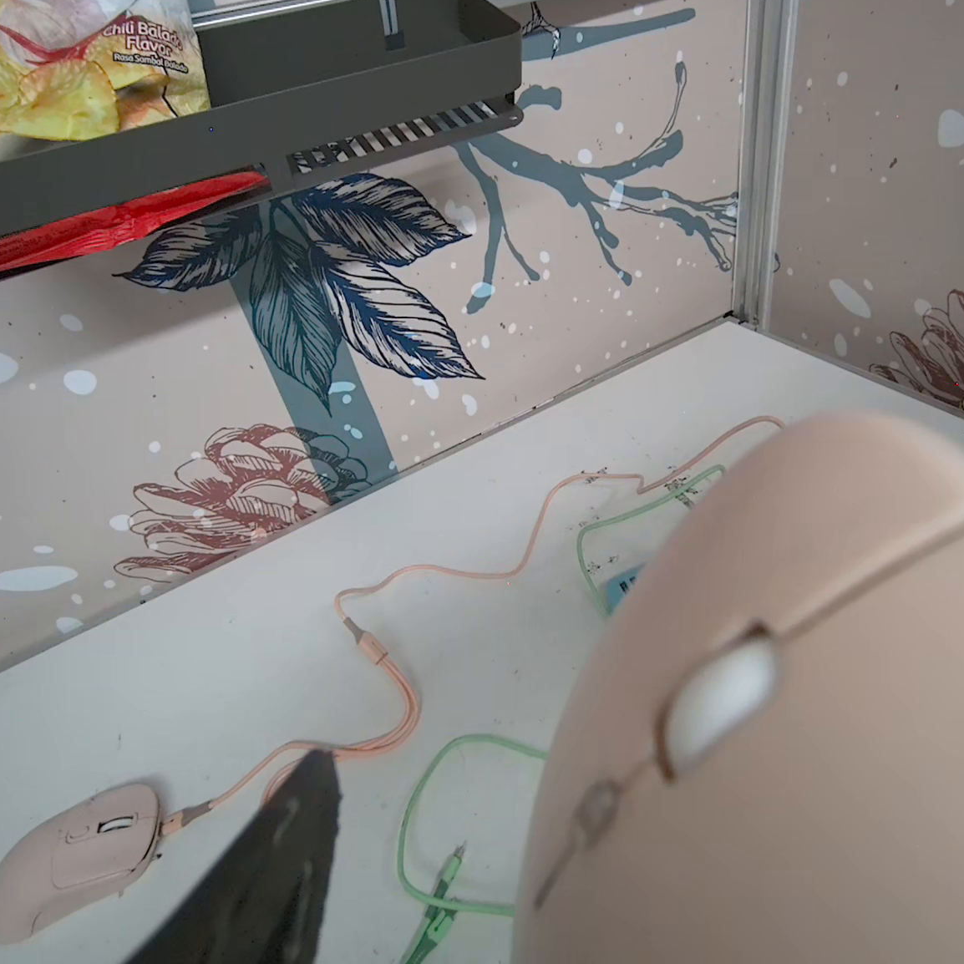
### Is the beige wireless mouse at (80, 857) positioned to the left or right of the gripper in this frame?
left

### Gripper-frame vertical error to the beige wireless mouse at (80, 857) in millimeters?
down: 288

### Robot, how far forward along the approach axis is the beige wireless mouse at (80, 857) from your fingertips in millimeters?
147

